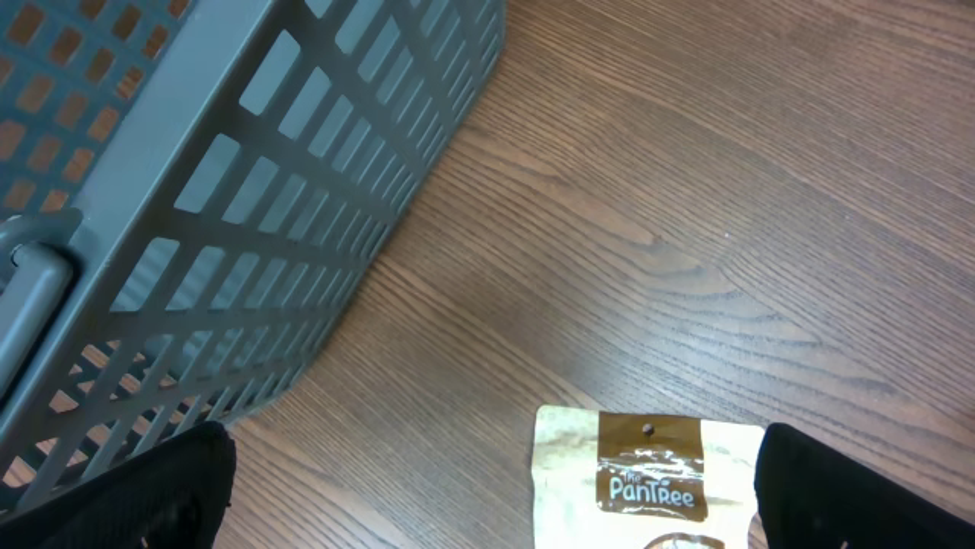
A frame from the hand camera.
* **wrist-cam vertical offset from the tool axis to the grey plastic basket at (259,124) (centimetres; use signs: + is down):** -4.6
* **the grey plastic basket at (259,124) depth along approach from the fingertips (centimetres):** 9.3
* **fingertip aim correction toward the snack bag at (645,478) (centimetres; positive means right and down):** +10.8, +20.3
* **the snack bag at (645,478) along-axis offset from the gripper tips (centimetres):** 17.4
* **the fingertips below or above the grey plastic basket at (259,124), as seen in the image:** below
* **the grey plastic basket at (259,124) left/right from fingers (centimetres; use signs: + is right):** -7.3
